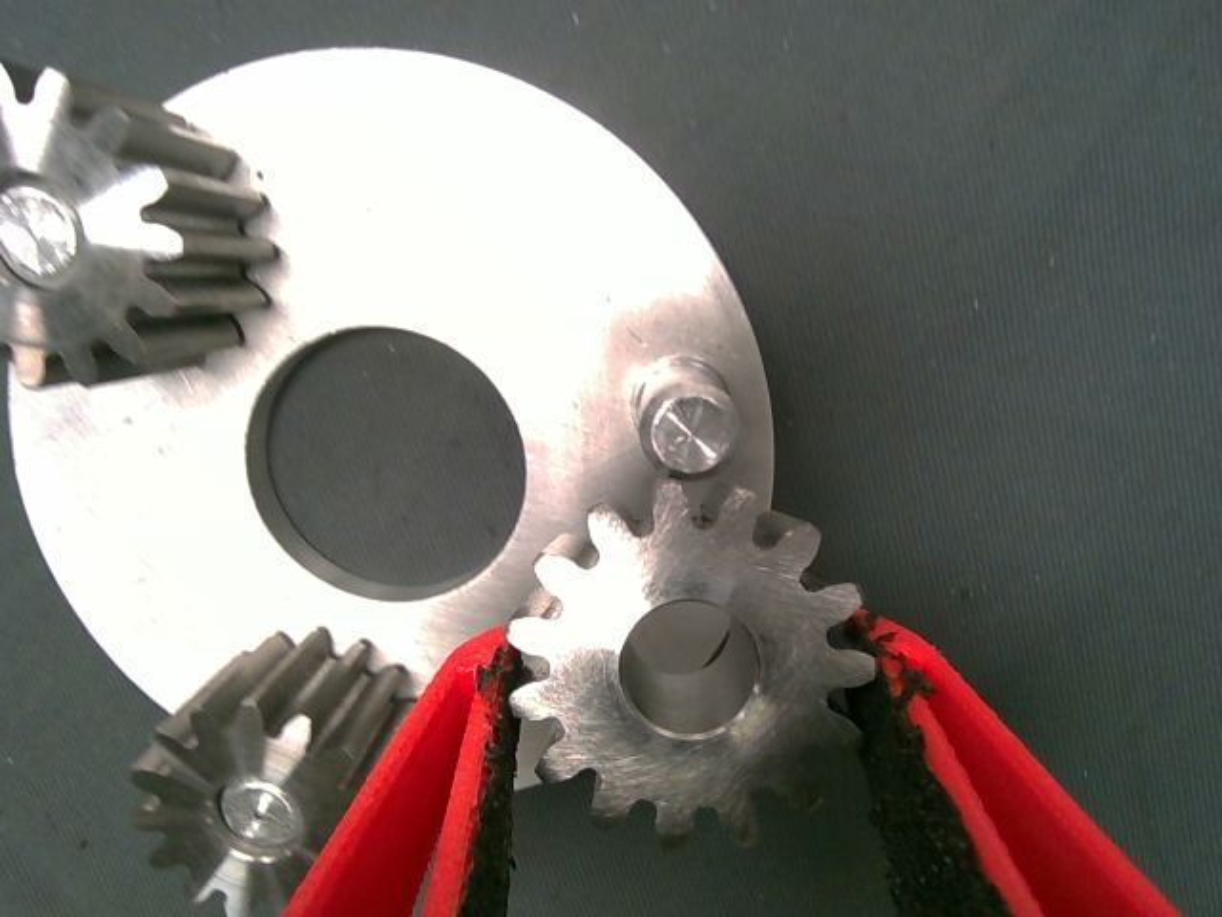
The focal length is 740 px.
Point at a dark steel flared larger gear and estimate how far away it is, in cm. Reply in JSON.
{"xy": [252, 772], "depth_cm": 11.0}
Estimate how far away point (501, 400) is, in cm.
13.1
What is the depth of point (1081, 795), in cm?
14.5
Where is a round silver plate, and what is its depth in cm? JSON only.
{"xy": [455, 209], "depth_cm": 12.0}
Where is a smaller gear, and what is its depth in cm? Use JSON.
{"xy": [128, 253], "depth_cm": 9.6}
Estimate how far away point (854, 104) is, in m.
0.122
